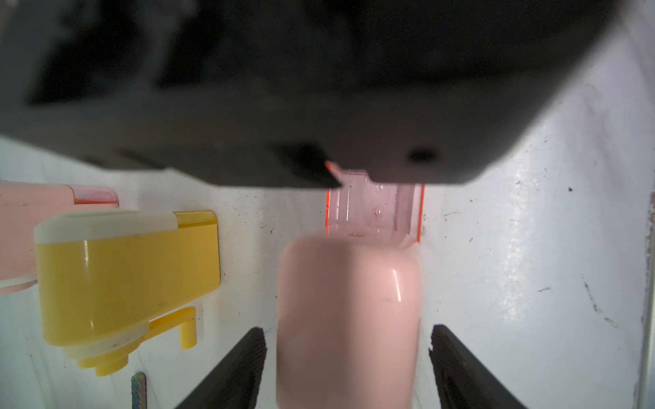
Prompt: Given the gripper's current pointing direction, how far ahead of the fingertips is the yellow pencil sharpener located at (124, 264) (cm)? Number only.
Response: 3.5

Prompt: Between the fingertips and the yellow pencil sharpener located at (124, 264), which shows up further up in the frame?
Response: the yellow pencil sharpener located at (124, 264)

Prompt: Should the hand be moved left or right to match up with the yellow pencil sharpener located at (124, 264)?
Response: left

